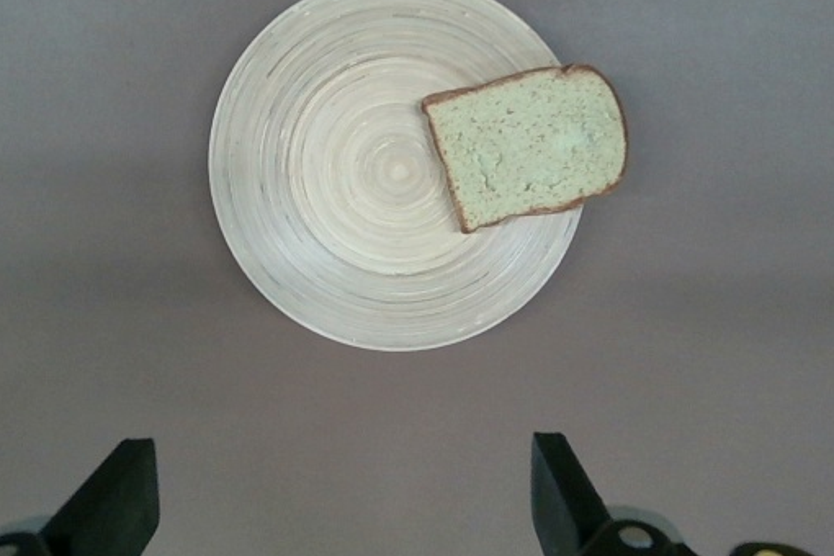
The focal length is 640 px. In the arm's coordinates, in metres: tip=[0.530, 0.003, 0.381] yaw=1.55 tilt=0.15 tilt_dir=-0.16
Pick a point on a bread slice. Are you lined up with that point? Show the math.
Bread slice: at (530, 143)
Going straight down, the gripper lands at: (384, 178)
Gap right in the picture ≈ 0.113 m
Gap up in the picture ≈ 0.033 m
Picture right, in the arm's axes = (cos(yaw), sin(yaw)) = (cos(1.55), sin(1.55)) = (0.021, 1.000)
Picture up, in the arm's axes = (-sin(yaw), cos(yaw)) = (-1.000, 0.021)
Move = gap right × picture right + gap up × picture up = 0.113 × (0.021, 1.000) + 0.033 × (-1.000, 0.021) = (-0.031, 0.114) m
New position = tip + move = (0.530, 0.003) + (-0.031, 0.114) = (0.499, 0.117) m
Length of the move = √((-0.031)² + 0.114²) = 0.118 m
Lined up (within 0.02 m)? 0.118 ≥ 0.02, so no
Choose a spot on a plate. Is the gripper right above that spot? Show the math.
Plate: at (326, 172)
Going straight down, the gripper lands at: (384, 178)
Gap right in the picture ≈ -0.048 m
Gap up in the picture ≈ 0.006 m
Picture right, in the arm's axes = (cos(yaw), sin(yaw)) = (cos(1.55), sin(1.55)) = (0.021, 1.000)
Picture up, in the arm's axes = (-sin(yaw), cos(yaw)) = (-1.000, 0.021)
Move = gap right × picture right + gap up × picture up = -0.048 × (0.021, 1.000) + 0.006 × (-1.000, 0.021) = (-0.007, -0.048) m
New position = tip + move = (0.530, 0.003) + (-0.007, -0.048) = (0.523, -0.045) m
Length of the move = √((-0.007)² + (-0.048)²) = 0.049 m
Lined up (within 0.02 m)? 0.049 ≥ 0.02, so no
